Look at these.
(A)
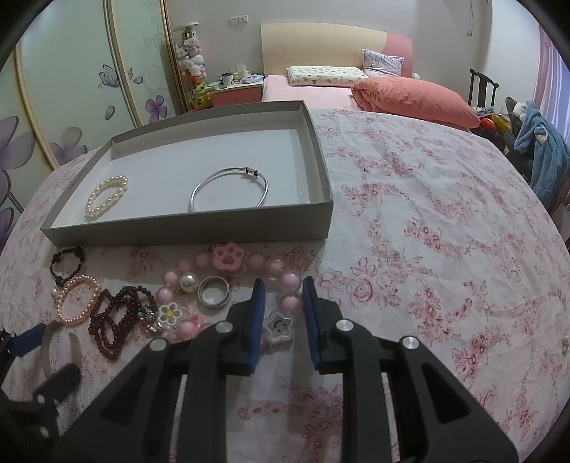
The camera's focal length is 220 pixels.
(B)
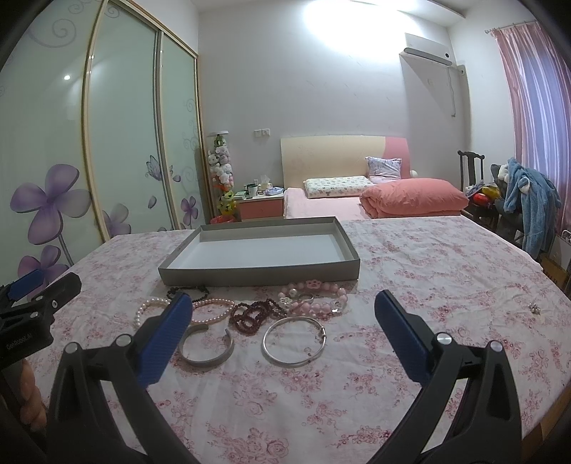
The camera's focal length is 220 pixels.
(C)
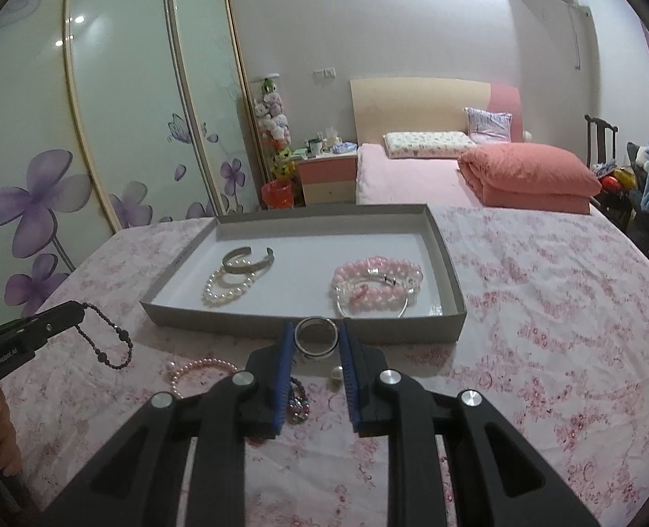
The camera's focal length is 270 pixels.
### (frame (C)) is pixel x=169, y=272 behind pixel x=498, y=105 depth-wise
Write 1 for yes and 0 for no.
0

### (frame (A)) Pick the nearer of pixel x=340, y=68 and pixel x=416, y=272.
pixel x=416, y=272

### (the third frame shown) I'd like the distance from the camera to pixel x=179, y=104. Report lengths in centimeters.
About 119cm.

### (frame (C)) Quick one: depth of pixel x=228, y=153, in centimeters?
The camera is 174cm from pixel x=228, y=153.

